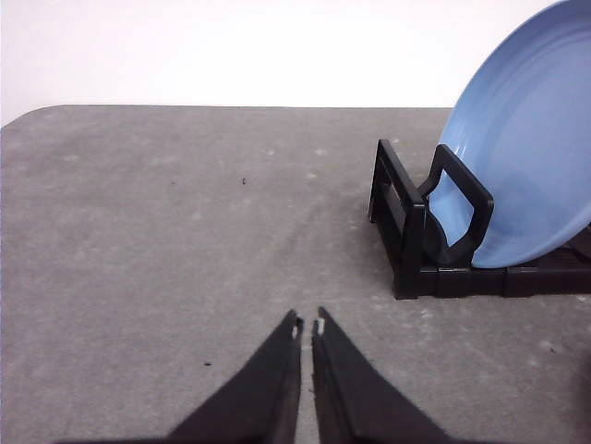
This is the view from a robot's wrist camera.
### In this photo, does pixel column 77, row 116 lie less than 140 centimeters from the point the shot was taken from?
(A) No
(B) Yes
(B)

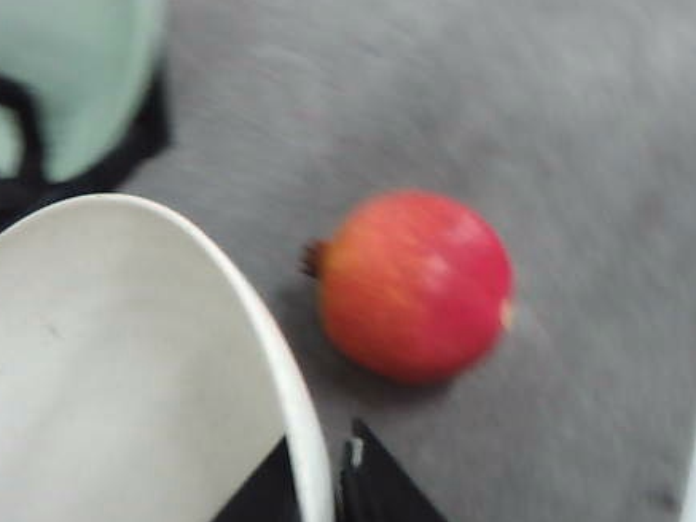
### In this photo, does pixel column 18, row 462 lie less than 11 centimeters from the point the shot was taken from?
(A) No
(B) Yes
(A)

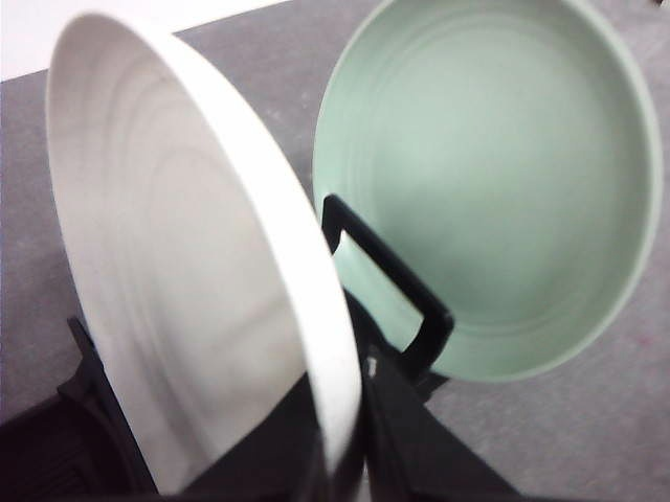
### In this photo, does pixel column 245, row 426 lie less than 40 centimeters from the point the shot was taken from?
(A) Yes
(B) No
(A)

